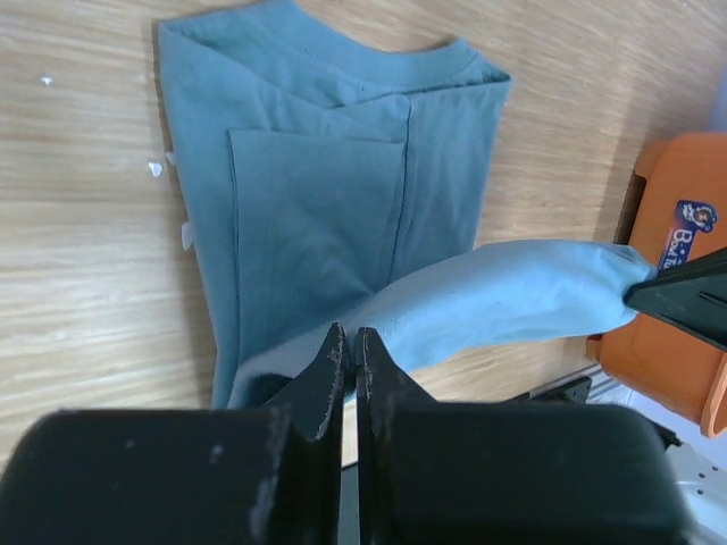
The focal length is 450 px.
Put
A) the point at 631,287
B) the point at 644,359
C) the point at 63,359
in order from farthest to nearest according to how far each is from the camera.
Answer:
the point at 644,359 → the point at 631,287 → the point at 63,359

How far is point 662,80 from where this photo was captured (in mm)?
548

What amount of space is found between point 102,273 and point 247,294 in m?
0.081

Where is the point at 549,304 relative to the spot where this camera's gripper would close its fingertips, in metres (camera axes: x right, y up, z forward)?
(0.103, 0.002, 0.090)

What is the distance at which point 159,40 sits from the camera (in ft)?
0.732

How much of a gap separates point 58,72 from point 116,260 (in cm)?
9.4

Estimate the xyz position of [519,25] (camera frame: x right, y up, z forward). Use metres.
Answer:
(0.131, 0.211, 0.373)

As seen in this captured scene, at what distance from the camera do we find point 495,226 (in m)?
0.435

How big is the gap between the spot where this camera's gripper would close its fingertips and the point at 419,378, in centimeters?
30.3

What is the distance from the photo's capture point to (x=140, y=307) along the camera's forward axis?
25.8 cm

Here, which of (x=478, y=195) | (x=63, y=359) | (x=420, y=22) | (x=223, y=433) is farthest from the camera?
(x=478, y=195)

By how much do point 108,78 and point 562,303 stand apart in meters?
0.262

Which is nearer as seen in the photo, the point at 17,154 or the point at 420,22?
the point at 17,154

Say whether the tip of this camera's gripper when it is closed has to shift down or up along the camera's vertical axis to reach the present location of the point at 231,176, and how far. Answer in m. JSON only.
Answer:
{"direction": "up", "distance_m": 0.077}

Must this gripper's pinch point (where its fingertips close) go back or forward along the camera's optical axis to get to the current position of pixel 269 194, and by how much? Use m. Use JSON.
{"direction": "forward", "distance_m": 0.131}

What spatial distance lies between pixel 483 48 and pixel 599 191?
27.1 centimetres

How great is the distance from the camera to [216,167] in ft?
0.847

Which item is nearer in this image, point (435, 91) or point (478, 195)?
point (435, 91)

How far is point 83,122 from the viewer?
21.5 cm

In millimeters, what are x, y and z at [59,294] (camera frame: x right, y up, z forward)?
(-160, -10, 231)

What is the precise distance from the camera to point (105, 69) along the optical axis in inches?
8.44

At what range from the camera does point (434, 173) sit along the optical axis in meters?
0.363

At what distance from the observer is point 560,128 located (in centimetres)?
45.1

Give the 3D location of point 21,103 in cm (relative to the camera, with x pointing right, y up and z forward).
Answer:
(-15.6, 7.8, 20.0)

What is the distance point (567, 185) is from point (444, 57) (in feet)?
0.777
